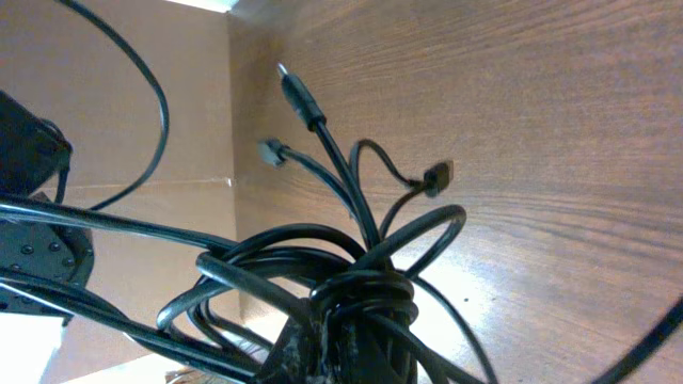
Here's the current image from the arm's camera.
Prompt: Okay, the surface at (506, 168) versus the surface at (583, 176): which one's closer to the camera?
A) the surface at (506, 168) B) the surface at (583, 176)
Response: B

Prompt: Okay, the surface at (490, 62) versus the surface at (192, 209): which one's closer to the camera?
A) the surface at (490, 62) B) the surface at (192, 209)
Response: A

Prompt: Okay, the surface at (576, 315) versus the surface at (160, 29): which one's closer to the camera?
A) the surface at (576, 315) B) the surface at (160, 29)
Response: A

Prompt: distance from the surface at (160, 29) to the surface at (576, 315)?
A) 35.7 inches B) 19.4 inches
Response: A

Prompt: What's the camera's distance to the surface at (550, 218)?
A) 18.1 inches B) 6.9 inches C) 11.2 inches
Response: C

Prompt: Distance, the surface at (583, 176) to the surface at (192, 209)?
A) 9.1 inches B) 4.8 inches C) 31.9 inches D) 17.0 inches
Response: C

